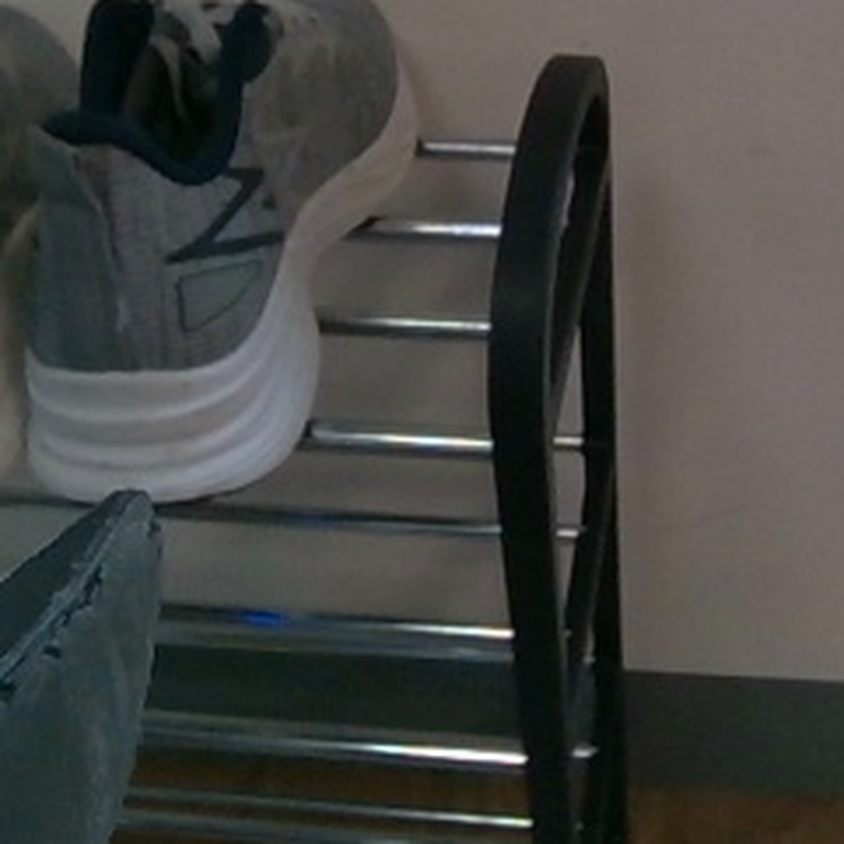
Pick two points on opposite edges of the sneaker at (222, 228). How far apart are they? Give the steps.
True size ~ 14.0 cm
Opposite edges: (213, 490), (230, 7)
Apparent size = sqrt((230 - 213)**2 + (490 - 7)**2) = 483 px
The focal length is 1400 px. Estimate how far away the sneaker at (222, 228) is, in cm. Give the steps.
Depth = focal length * true size / apparent size = 1400 * 14.0 / 483 = 40.6 cm
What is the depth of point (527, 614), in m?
0.411
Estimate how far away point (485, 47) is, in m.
0.572
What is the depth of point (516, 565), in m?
0.399
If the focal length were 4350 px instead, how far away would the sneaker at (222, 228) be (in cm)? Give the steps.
Depth = focal length * true size / apparent size = 4350 * 14.0 / 483 = 126.1 cm
